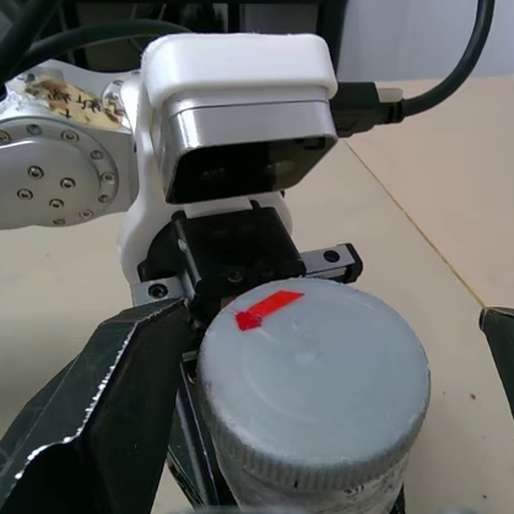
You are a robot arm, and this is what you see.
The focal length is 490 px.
A grasp on the lid requires a jaw opening of about 44mm.
